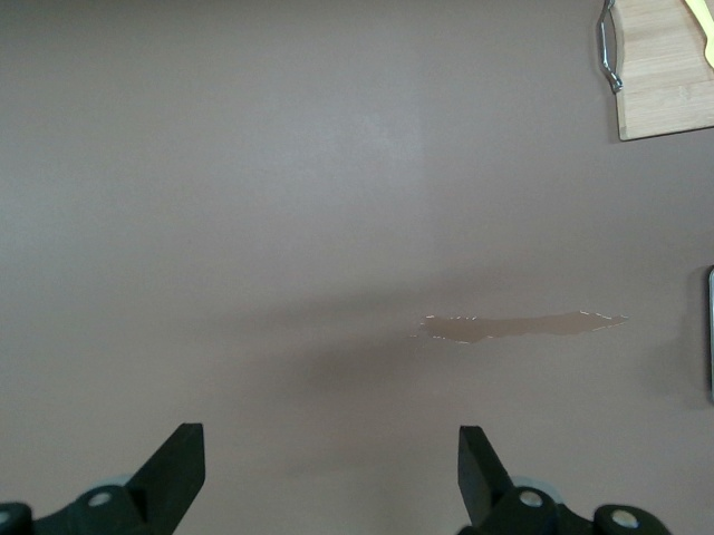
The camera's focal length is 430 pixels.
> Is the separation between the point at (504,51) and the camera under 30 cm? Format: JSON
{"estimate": false}
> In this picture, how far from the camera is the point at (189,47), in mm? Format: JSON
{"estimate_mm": 530}
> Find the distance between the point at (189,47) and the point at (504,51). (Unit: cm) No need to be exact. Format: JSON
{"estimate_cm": 39}
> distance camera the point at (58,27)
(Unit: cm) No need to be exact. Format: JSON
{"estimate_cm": 53}
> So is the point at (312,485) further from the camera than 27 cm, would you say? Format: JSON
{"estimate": true}
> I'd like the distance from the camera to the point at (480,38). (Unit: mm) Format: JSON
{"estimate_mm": 531}
